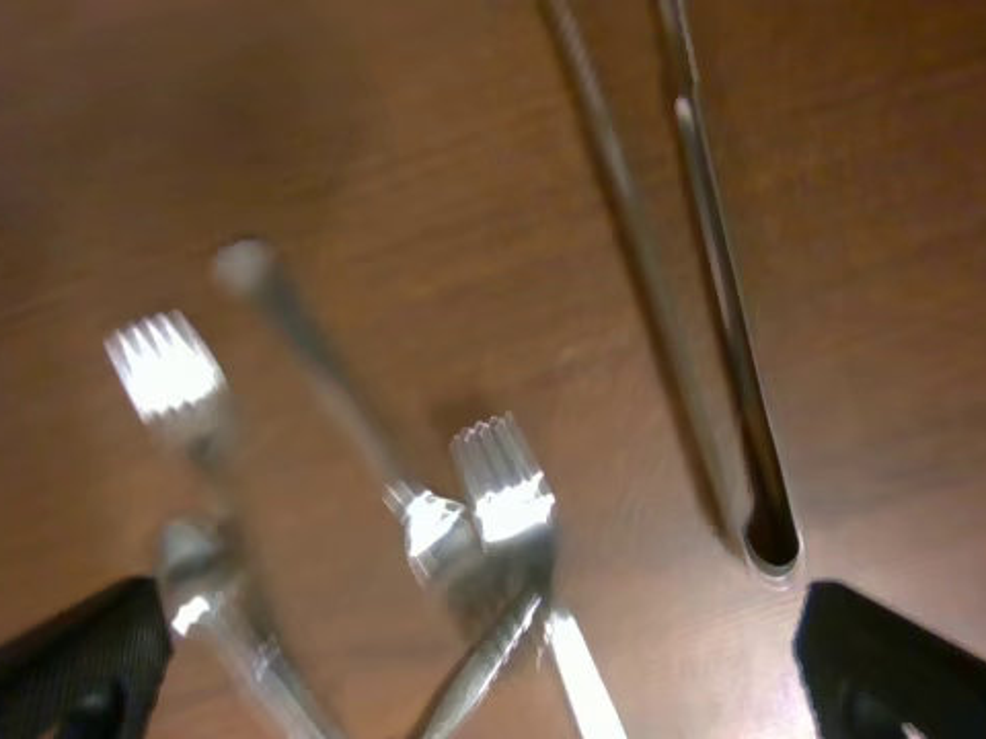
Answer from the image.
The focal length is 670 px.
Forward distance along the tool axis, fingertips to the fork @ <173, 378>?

Measured along the approach axis, the fingertips are short of the fork @ <173, 378> by 0.156 m.

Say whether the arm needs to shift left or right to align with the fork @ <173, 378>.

To grasp the fork @ <173, 378>, the jaws have to slide left.

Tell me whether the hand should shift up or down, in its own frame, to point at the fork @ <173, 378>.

For pointing at the fork @ <173, 378>, the required vertical shift in the gripper's frame is down.

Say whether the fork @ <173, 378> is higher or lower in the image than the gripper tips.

The fork @ <173, 378> is higher in the image.

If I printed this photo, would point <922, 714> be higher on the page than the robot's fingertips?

No.

